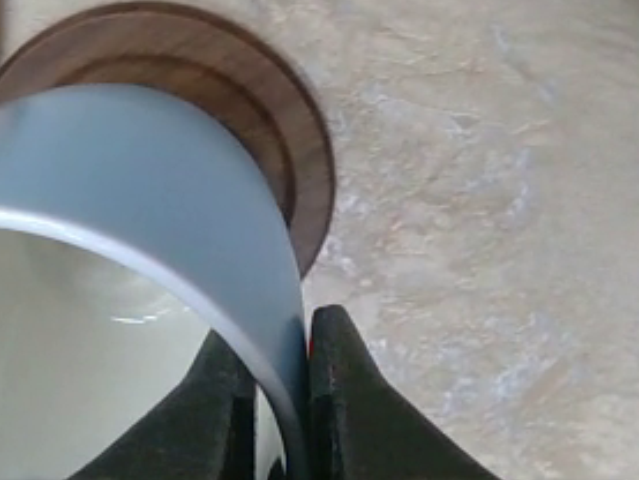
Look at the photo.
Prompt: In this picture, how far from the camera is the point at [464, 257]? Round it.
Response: Approx. 10 in

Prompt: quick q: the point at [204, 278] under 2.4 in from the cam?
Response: No

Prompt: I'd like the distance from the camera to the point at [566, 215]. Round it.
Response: Approx. 9 in

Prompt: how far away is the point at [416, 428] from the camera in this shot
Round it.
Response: Approx. 4 in

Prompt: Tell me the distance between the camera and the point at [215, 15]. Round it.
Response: Approx. 8 in

